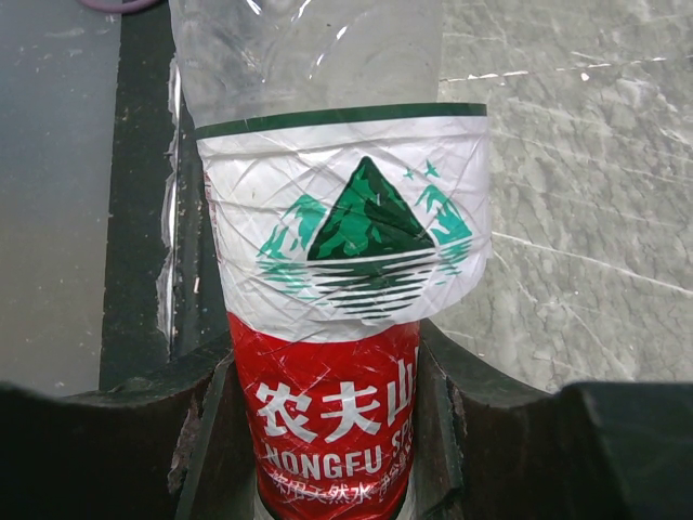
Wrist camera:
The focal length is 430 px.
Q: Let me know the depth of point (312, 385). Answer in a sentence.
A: The z-distance from the camera to point (312, 385) is 8.0 cm.
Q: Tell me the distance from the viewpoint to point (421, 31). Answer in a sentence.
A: Looking through the camera, point (421, 31) is about 33.6 cm away.
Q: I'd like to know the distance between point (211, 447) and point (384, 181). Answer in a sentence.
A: The direct distance between point (211, 447) and point (384, 181) works out to 5.7 cm.
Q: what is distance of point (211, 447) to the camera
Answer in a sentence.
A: Point (211, 447) sits 7.8 cm from the camera.
